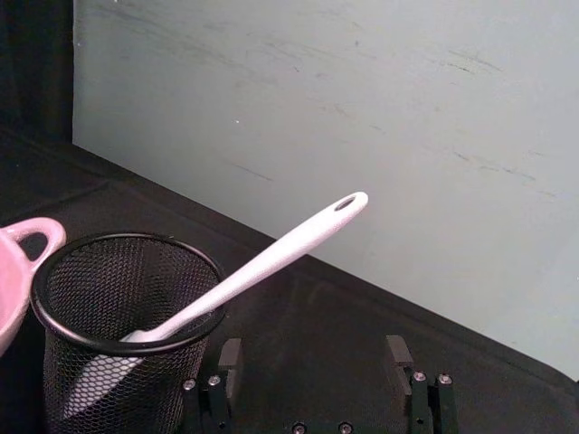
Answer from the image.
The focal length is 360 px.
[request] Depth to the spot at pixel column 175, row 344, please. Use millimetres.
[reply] 152 mm
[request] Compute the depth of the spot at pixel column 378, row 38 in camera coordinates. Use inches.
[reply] 23.6 in
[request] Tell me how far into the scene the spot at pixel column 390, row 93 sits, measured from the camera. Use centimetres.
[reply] 62.2 cm
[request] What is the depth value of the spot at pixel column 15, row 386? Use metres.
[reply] 0.219 m
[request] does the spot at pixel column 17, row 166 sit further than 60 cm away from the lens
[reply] no
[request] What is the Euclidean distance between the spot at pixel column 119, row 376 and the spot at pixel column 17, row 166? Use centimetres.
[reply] 37.1 cm
